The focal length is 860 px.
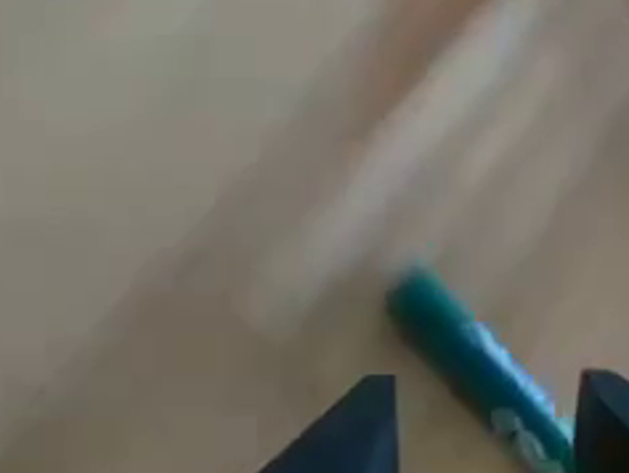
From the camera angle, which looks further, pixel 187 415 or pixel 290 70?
pixel 290 70

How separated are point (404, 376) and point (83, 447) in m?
0.04

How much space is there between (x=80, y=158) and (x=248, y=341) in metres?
0.04

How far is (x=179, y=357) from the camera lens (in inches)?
4.83

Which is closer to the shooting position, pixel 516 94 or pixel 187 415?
pixel 187 415

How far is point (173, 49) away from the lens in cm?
14.3

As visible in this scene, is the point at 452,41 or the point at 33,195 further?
the point at 452,41

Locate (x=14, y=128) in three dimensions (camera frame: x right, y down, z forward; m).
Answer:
(-0.044, -0.016, 0.134)

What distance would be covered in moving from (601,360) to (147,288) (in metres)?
0.07

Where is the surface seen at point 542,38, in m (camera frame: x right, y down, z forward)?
(0.042, -0.036, 0.155)

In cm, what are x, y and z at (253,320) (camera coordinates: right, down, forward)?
(-0.8, 1.2, 12.6)

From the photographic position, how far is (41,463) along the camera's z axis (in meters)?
0.12

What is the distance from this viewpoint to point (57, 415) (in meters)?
0.12

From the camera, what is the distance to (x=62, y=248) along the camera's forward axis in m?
0.13

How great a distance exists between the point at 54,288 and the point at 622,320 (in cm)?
8.6

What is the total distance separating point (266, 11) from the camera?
14.9 cm

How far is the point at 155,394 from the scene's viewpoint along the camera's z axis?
0.12m

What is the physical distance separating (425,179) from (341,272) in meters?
0.02

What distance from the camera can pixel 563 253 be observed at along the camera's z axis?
137 mm

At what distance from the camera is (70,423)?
0.12 m

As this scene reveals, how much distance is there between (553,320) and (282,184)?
0.155 ft
